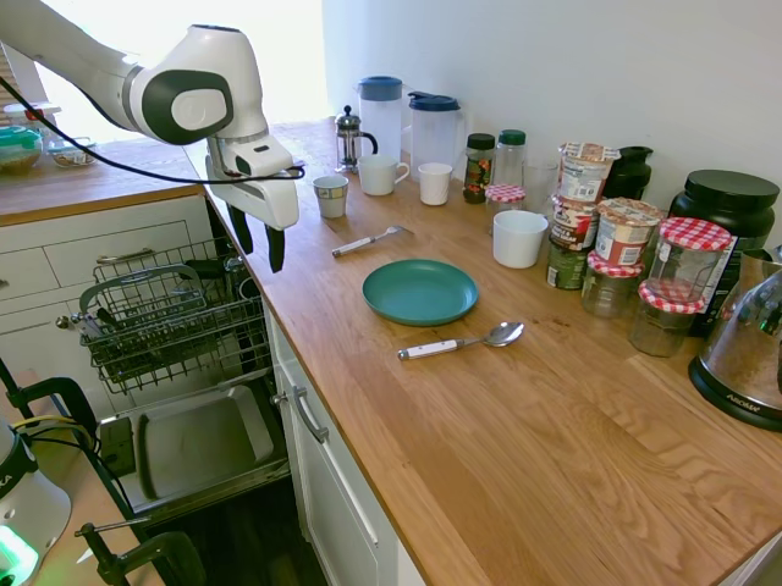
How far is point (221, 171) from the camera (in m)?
0.731
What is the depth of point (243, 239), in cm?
80.1
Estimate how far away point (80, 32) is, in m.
0.552
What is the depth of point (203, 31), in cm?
56.8
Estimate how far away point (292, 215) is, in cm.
67.8
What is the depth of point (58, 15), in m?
0.528
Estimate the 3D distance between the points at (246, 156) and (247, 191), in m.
0.072
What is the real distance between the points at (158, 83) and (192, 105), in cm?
4.0
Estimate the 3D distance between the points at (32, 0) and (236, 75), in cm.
20.9
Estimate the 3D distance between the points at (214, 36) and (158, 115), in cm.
12.3
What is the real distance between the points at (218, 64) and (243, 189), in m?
0.176
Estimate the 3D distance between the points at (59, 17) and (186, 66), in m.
0.139
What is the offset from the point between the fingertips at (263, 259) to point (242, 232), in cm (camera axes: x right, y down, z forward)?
-3.4, -4.5, -0.3
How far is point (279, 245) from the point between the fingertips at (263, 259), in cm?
7.3
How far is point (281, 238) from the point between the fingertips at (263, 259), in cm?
8.2
